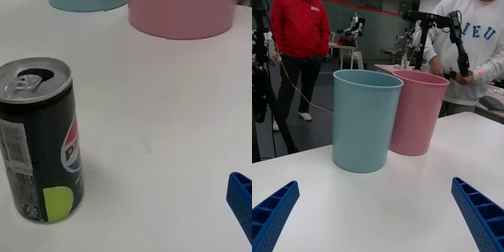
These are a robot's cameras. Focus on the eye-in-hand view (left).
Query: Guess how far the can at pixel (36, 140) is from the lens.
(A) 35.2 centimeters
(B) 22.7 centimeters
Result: B
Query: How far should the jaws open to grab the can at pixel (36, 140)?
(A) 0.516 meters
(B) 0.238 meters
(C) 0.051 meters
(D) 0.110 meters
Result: C
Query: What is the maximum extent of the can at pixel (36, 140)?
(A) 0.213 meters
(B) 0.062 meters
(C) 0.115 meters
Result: C
